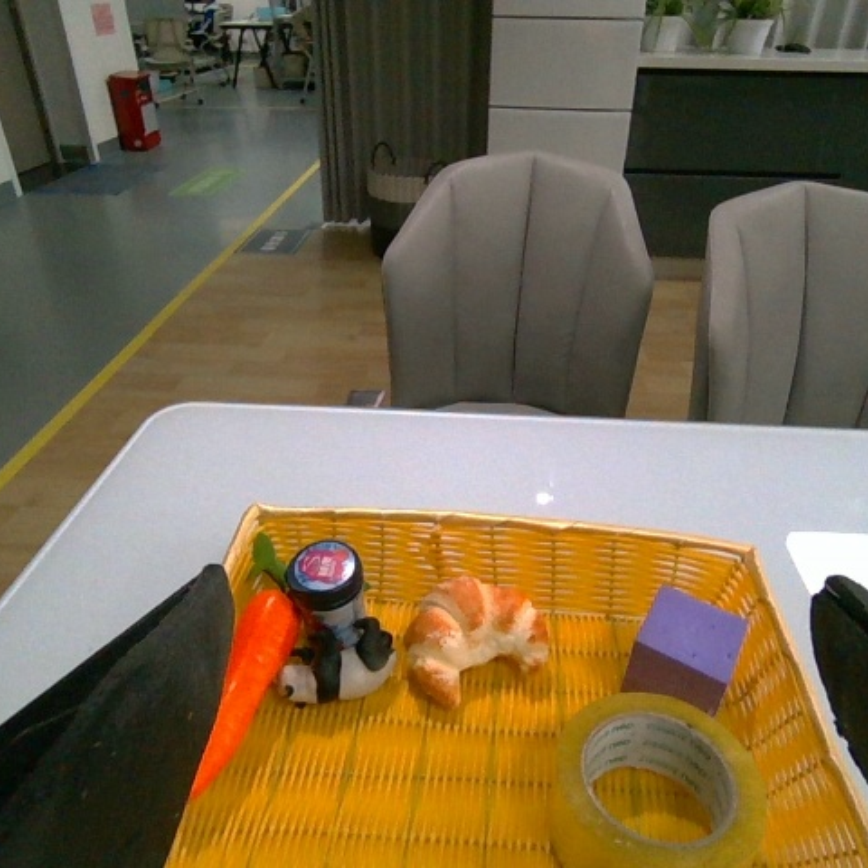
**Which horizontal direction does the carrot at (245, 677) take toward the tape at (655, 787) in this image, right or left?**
Right

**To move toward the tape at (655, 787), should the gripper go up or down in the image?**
Down

